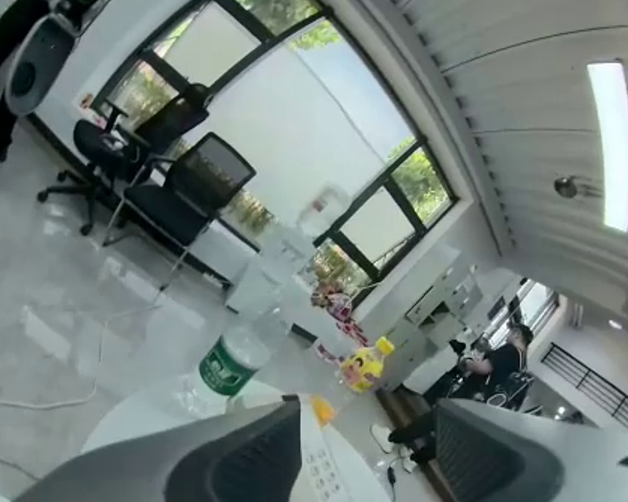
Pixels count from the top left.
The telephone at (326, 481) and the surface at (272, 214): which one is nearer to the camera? The telephone at (326, 481)
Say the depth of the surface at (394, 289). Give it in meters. 2.44 m
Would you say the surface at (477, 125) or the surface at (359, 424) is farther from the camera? The surface at (477, 125)
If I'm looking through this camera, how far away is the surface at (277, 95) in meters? 2.06 m
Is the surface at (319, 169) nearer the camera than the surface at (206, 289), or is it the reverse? The surface at (206, 289)
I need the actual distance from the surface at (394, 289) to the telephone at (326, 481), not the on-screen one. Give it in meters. 2.40 m
